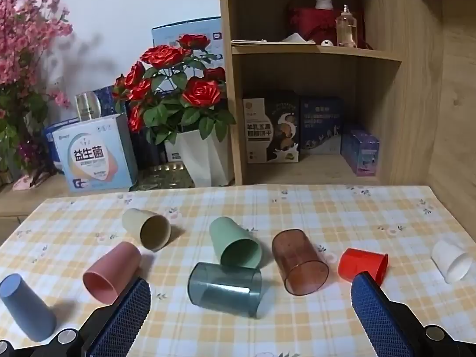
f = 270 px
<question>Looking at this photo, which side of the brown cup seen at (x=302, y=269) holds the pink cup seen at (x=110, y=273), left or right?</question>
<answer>left</answer>
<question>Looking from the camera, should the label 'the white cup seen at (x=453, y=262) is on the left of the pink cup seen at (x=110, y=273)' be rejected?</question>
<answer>yes</answer>
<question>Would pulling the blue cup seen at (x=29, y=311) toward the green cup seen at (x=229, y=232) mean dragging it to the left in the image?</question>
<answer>no</answer>
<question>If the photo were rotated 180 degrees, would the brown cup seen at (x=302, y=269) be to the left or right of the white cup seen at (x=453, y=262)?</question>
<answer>right</answer>
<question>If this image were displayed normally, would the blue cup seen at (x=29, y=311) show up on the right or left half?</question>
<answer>left</answer>
